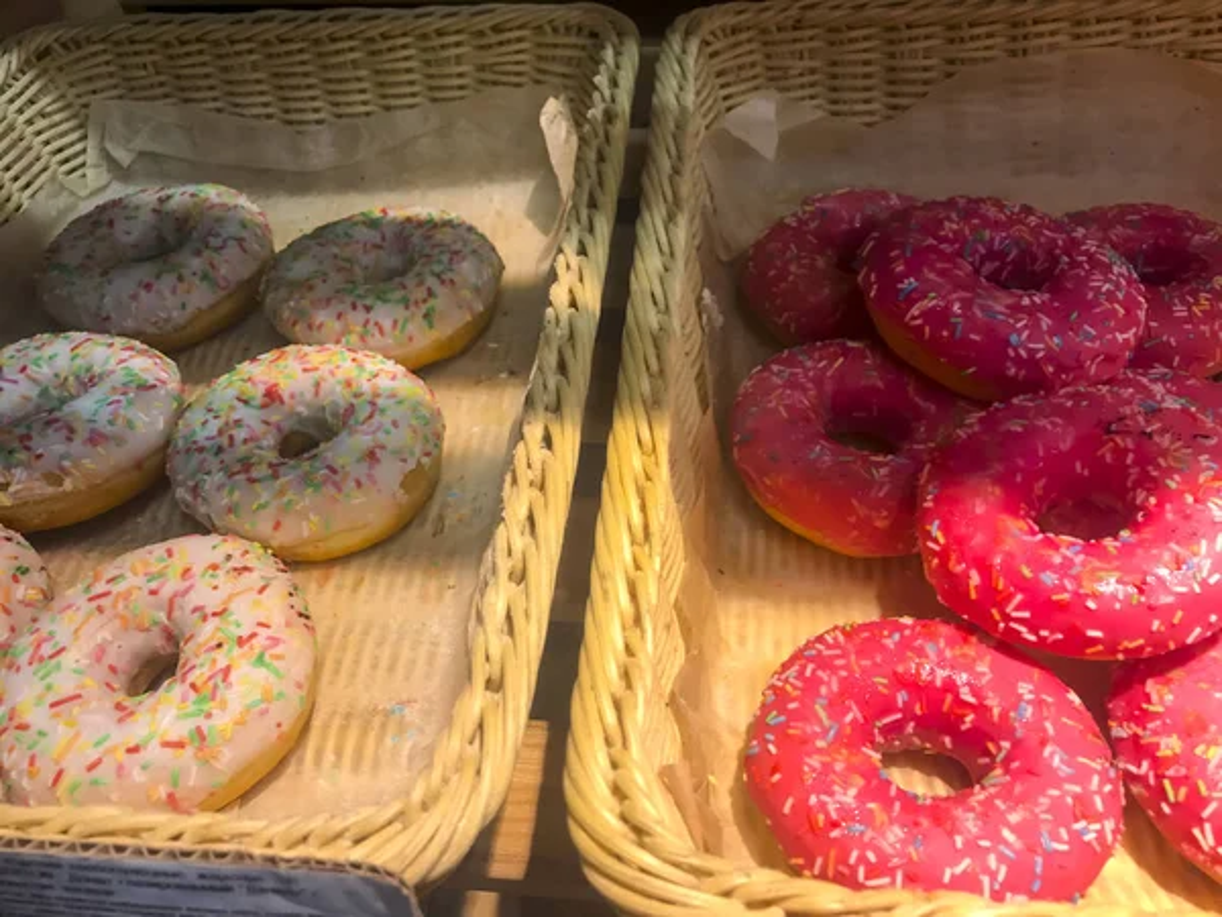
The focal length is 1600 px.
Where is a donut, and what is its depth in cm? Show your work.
Location: (956, 718)
Edge pixels: (756, 718), (1119, 816)
Apparent span = √((1119 − 756)² + (816 − 718)²) = 376 px
Actual span ≈ 9.6 cm
Depth = focal length × actual span ÷ apparent span = 1600 × 9.6 ÷ 376 = 40.9 cm
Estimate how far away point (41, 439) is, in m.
0.496
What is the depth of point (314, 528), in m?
0.479
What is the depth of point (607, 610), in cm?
40.7
